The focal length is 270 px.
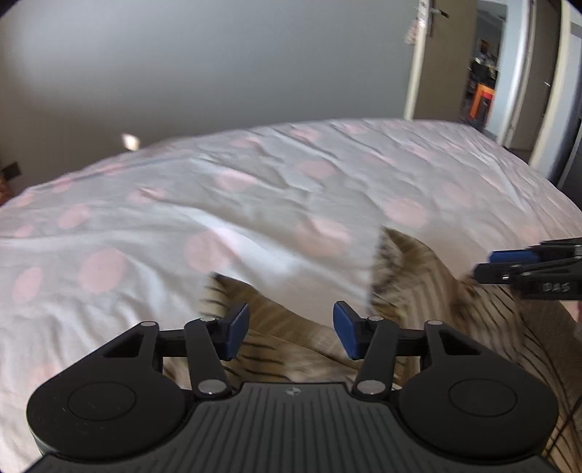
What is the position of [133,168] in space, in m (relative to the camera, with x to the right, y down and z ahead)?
(-0.319, -0.149, 0.463)

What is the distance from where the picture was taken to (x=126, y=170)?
1.513ft

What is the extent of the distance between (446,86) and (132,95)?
1824mm

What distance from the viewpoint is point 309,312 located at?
0.258 meters

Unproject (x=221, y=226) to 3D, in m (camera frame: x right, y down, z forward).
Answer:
(-0.090, -0.021, 0.338)

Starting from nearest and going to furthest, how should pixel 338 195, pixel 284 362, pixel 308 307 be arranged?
1. pixel 284 362
2. pixel 308 307
3. pixel 338 195

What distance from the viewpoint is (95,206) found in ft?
1.221

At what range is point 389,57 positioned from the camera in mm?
1164

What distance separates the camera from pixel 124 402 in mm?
47

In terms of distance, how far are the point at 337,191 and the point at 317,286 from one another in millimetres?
198

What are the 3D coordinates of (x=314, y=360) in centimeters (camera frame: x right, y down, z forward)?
(1.7, 9.1, 19.6)

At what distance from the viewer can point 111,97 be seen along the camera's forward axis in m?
0.948

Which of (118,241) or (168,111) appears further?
(168,111)

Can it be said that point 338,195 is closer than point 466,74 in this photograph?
Yes

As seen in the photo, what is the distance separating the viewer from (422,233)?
0.356 meters

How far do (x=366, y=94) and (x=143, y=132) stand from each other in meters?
1.206

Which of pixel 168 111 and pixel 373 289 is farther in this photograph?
pixel 168 111

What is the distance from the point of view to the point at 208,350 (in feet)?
0.254

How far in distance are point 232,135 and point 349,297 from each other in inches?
19.17

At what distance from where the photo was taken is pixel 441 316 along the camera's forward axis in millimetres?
224

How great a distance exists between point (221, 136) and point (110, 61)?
944 mm

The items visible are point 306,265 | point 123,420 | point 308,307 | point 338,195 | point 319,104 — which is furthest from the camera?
point 319,104

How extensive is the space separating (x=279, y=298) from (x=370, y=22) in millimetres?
1498
